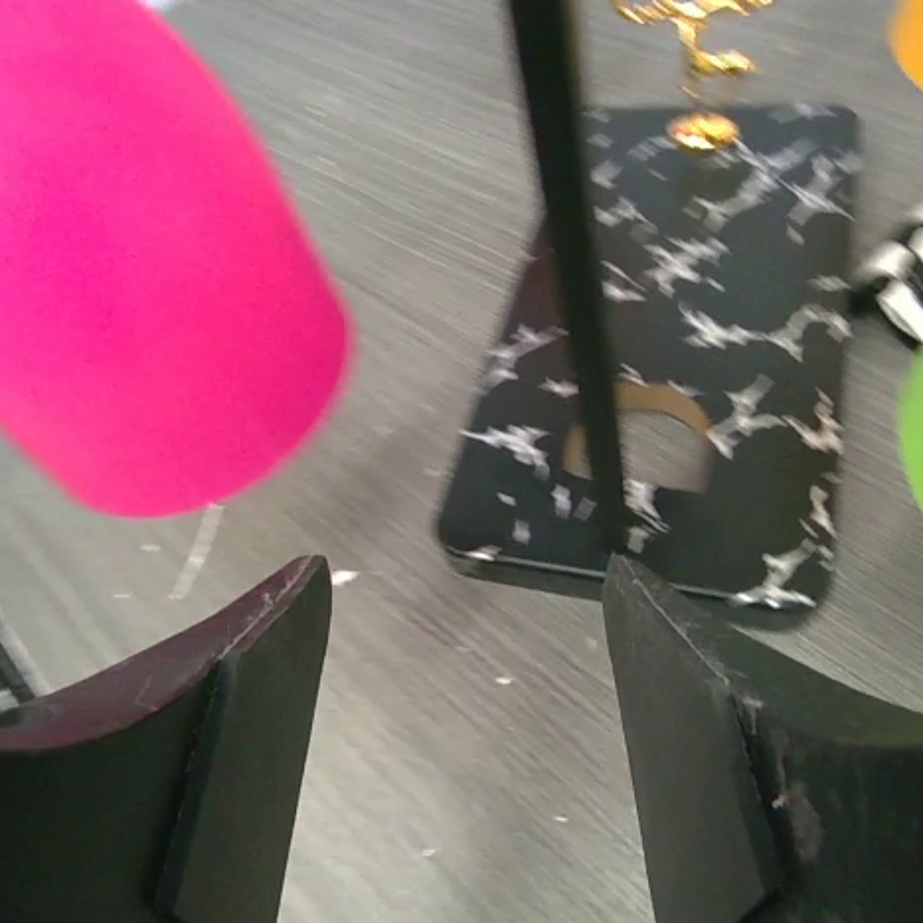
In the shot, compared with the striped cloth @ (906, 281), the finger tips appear lower.
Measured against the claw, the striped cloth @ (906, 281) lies right.
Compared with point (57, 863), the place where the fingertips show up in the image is higher.
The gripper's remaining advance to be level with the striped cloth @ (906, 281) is 7 inches.
